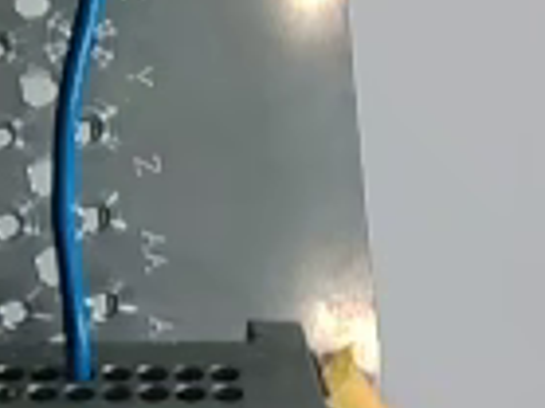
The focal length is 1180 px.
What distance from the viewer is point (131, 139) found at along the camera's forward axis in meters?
0.266

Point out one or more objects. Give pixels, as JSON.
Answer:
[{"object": "blue cable", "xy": [72, 84]}]

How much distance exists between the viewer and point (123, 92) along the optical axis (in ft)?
0.874

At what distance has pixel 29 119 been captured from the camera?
26.0cm

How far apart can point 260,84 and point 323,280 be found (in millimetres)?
47

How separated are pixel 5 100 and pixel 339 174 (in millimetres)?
78

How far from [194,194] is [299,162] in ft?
0.084

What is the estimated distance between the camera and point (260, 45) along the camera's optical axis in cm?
27.4

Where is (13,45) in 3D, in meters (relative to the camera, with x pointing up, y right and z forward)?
(0.036, -0.058, 0.261)

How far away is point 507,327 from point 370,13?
82 mm

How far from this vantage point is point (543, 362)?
0.298 metres

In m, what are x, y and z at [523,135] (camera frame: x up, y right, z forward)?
(0.016, 0.059, 0.296)

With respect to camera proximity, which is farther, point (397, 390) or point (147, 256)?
point (397, 390)

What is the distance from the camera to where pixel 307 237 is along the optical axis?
0.274m

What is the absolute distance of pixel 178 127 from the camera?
10.58 inches

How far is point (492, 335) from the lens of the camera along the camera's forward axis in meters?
0.295
